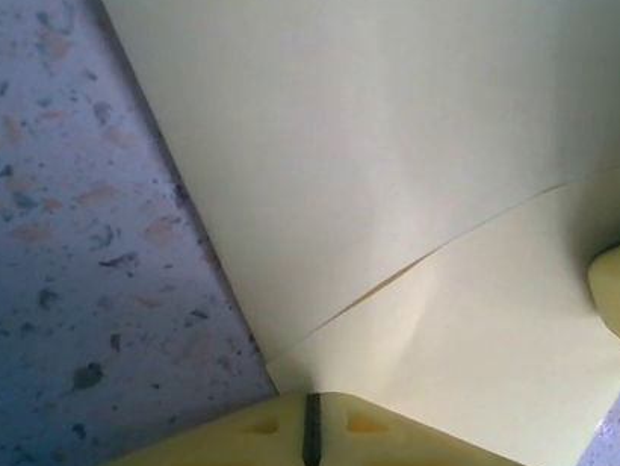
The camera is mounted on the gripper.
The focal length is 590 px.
How much is the distance from the sheet at (425, 71) to the surface at (40, 124) in cm? A rough figure will do. -> about 5 cm
Please report the distance between the lens and the sheet at (425, 71). [cm] A rough figure will do. -> about 8 cm
Does the surface at (40, 124) lie beyond 11 cm of the camera? -> no
